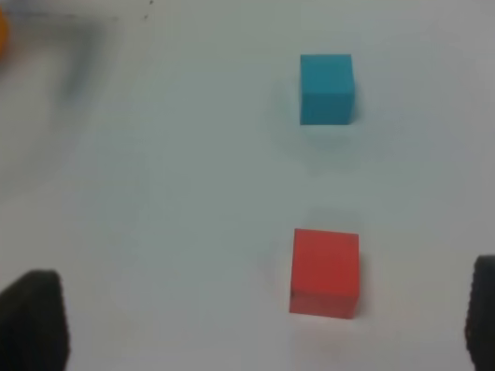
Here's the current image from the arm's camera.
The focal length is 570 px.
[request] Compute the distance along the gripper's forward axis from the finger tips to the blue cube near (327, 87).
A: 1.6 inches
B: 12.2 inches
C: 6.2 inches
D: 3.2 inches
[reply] B
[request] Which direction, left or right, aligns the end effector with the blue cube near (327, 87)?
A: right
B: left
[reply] A
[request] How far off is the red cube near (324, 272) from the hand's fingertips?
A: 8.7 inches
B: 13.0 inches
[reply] A
